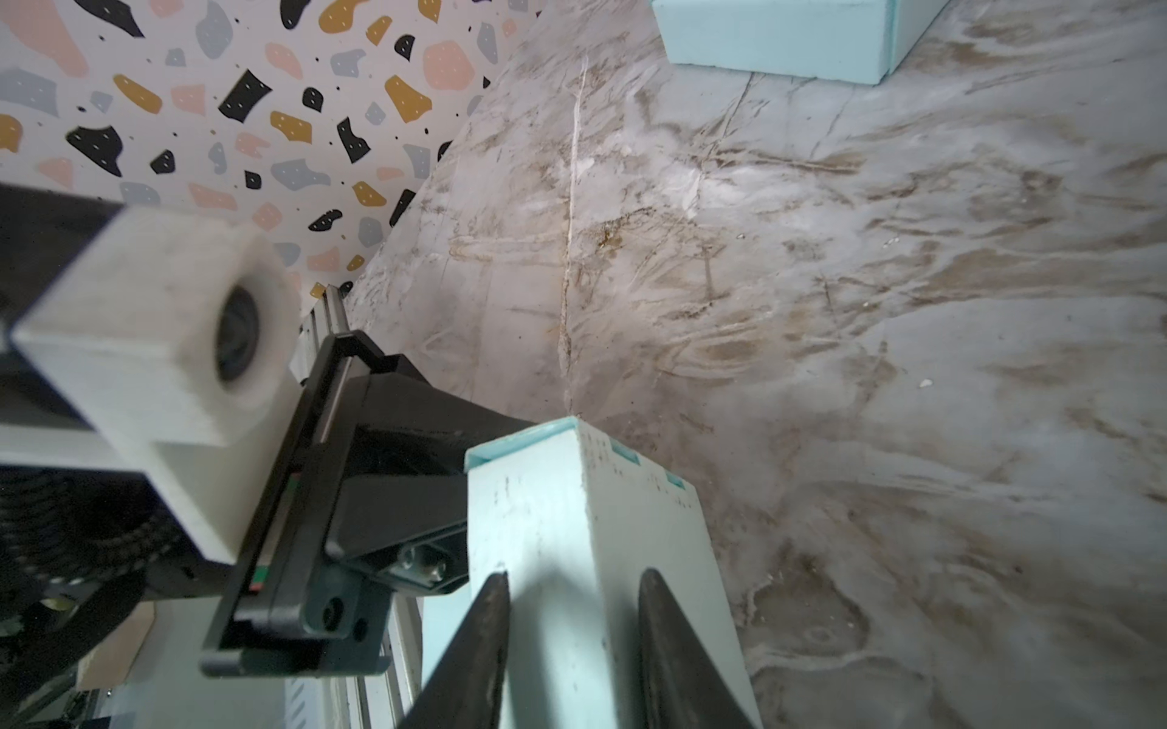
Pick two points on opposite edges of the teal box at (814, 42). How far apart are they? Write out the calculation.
Actual size ≈ 14.7 cm
Endpoints: (664, 42), (915, 42)
Apparent size = 915 - 664 = 251 px
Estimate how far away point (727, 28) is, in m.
0.236
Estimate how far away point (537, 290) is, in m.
0.299
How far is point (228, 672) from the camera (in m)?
0.100
